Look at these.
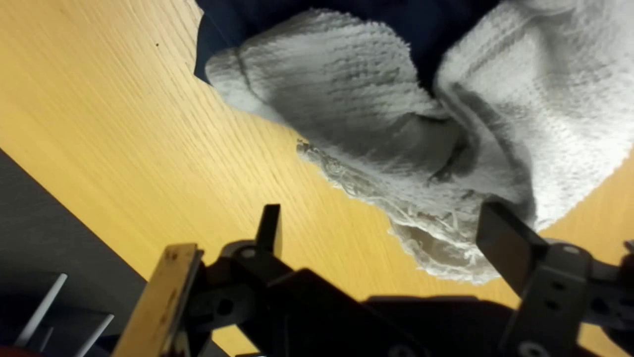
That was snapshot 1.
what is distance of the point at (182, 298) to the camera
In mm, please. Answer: approx. 93 millimetres
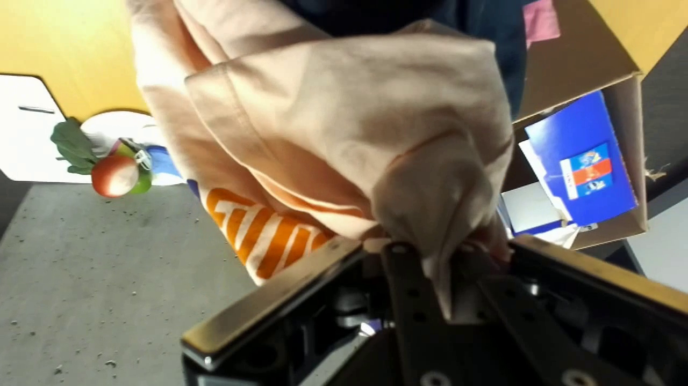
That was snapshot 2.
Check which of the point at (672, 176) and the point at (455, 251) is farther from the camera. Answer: the point at (672, 176)
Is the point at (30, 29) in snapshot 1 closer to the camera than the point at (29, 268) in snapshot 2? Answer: yes
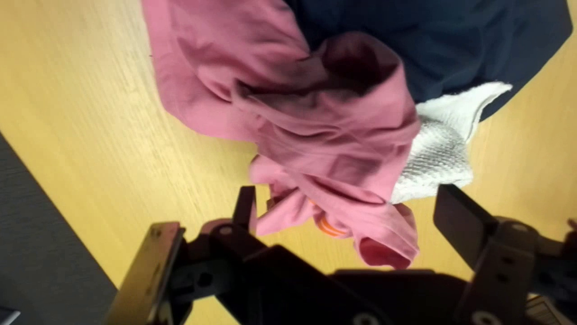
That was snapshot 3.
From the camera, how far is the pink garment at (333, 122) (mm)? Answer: approx. 193 millimetres
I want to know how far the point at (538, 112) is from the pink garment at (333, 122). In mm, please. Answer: approx. 268 millimetres
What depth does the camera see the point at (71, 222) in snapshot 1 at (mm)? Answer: approx. 1573 millimetres
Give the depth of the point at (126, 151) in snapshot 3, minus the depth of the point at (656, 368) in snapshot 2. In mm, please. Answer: 256 millimetres
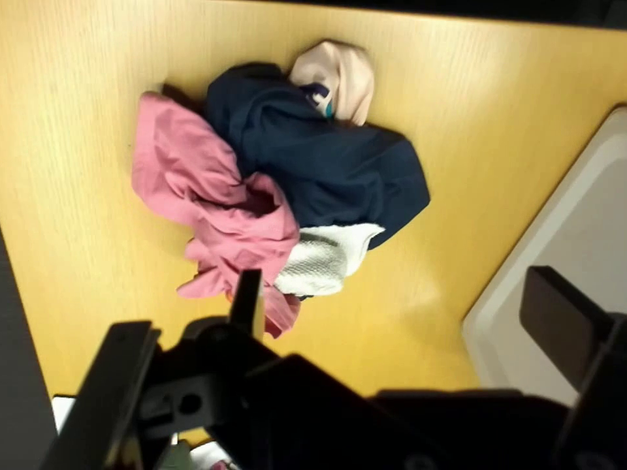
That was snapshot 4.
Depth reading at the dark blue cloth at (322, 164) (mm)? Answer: approx. 503 millimetres
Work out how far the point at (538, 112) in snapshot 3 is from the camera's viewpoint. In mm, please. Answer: approx. 333 millimetres
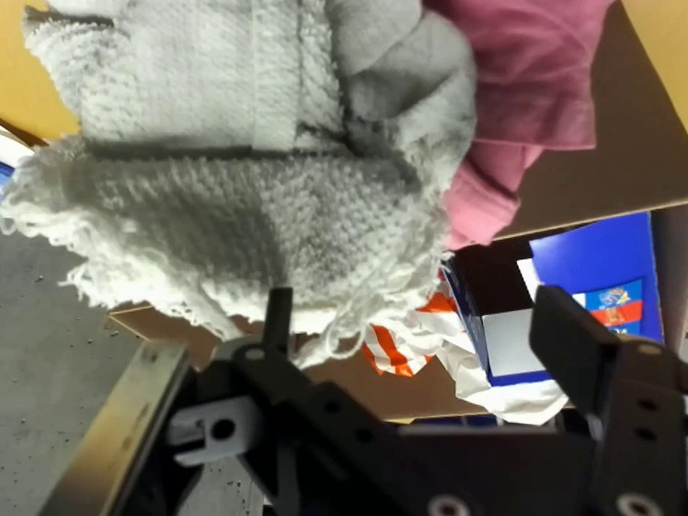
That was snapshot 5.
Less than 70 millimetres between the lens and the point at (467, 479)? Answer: no
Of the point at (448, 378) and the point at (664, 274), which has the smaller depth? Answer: the point at (664, 274)
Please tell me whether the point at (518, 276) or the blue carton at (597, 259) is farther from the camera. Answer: the point at (518, 276)
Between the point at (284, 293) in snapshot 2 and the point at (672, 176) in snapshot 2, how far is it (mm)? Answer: approx. 2515 millimetres
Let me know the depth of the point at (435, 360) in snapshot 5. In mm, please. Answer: approx. 654 millimetres
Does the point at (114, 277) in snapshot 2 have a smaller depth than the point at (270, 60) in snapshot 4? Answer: no
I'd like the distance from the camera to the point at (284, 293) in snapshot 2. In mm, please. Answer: approx. 103 millimetres
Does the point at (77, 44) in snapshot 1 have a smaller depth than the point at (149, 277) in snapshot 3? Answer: no
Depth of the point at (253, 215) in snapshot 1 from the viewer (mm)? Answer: approx. 350 millimetres
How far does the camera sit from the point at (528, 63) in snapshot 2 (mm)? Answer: approx. 405 millimetres
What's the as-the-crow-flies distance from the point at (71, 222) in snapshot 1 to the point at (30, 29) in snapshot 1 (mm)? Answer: approx. 1618 millimetres
